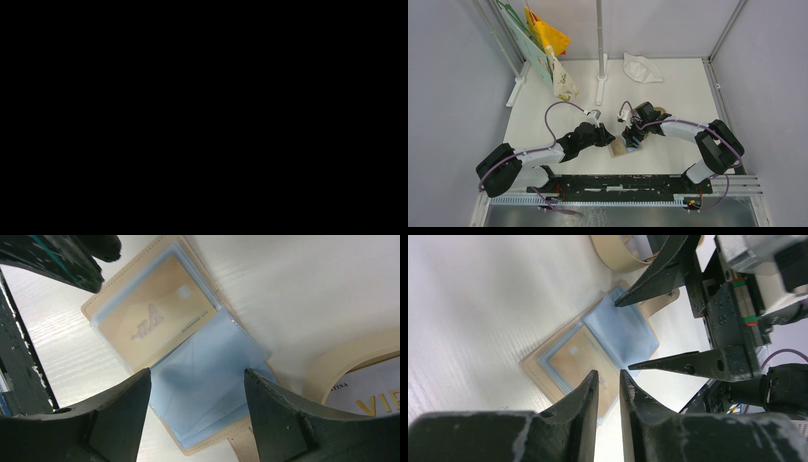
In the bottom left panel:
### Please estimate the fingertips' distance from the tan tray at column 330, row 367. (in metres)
0.08

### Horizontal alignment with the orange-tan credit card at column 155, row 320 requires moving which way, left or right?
left

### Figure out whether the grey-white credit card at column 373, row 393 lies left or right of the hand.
right

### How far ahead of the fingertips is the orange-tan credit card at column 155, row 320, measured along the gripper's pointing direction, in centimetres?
4

